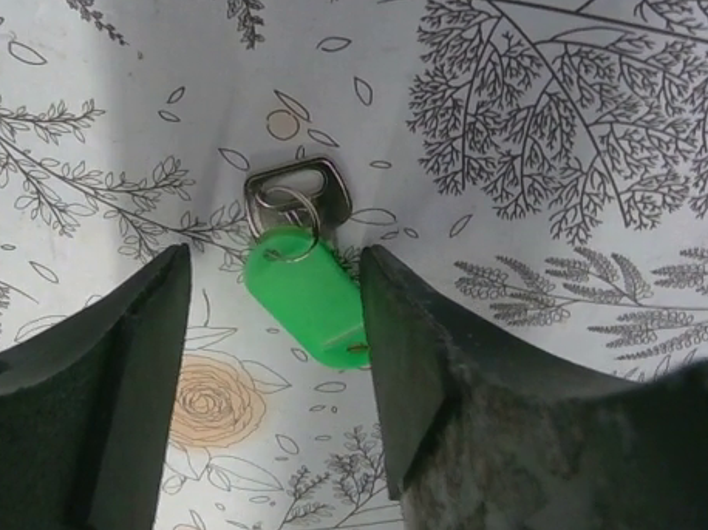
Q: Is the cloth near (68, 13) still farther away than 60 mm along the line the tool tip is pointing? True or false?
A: false
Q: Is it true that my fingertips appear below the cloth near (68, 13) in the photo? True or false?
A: true
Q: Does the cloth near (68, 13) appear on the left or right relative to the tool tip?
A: left
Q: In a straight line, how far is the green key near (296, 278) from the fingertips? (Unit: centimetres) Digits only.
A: 0.8
